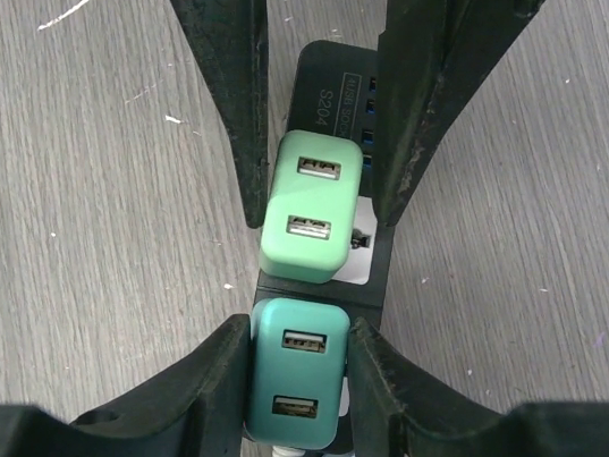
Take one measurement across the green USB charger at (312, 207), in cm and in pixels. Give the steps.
True size ≈ 2.5 cm
Edges: (268, 199), (354, 216)
Size in the image = √((354 − 268)² + (216 − 199)²) = 88 px
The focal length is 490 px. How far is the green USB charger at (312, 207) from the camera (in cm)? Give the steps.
Depth = focal length × true size ÷ size in the image = 490 × 2.5 ÷ 88 = 13.9 cm
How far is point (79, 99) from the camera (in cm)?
21.6
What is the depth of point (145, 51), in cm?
22.1
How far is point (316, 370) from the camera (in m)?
0.134
